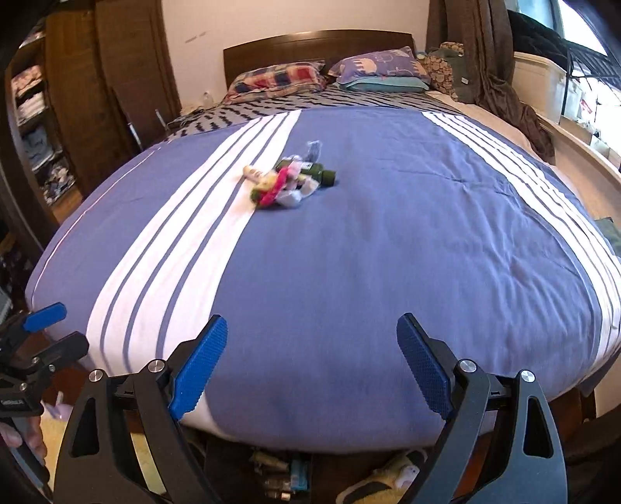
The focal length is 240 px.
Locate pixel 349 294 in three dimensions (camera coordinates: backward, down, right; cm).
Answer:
(-18.9, 3.2, 3.2)

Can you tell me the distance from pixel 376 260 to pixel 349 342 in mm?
81

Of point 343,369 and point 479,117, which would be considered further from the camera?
point 479,117

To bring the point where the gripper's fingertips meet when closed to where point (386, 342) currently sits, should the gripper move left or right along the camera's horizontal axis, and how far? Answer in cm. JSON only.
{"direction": "right", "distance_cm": 5.4}

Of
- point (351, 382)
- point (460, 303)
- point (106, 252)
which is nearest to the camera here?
point (351, 382)

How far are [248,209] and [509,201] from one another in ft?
1.321

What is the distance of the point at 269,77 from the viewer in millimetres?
1201

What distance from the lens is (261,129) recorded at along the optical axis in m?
0.636

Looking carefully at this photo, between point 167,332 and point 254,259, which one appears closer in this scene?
point 167,332

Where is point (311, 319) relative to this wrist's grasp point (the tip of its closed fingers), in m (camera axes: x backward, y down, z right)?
(-0.050, 0.013, 0.000)

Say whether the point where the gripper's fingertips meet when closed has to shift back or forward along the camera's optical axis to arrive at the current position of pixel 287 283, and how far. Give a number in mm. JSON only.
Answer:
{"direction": "forward", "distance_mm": 76}

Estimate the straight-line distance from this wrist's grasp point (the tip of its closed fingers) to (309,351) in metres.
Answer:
0.048

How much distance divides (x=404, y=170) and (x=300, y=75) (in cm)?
128.7

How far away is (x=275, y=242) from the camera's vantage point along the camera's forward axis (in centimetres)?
24.6

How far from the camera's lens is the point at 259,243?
248 millimetres

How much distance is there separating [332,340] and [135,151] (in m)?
1.861

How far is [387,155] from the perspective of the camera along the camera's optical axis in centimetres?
39.4

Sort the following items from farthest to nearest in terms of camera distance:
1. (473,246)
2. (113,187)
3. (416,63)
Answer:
(416,63) → (113,187) → (473,246)

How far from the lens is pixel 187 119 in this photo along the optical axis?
148.2 cm

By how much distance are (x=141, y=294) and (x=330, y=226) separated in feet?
0.743

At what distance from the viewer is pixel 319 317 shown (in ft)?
0.590

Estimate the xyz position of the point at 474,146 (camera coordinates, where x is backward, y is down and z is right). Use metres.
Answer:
(-0.449, -0.272, 0.413)

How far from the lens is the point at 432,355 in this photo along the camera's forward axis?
0.075 metres

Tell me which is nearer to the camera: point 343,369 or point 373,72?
point 343,369

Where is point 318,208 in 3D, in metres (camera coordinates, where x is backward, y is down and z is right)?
(-0.282, -0.055, 0.010)

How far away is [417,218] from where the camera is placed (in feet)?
0.819

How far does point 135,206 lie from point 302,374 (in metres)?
0.478
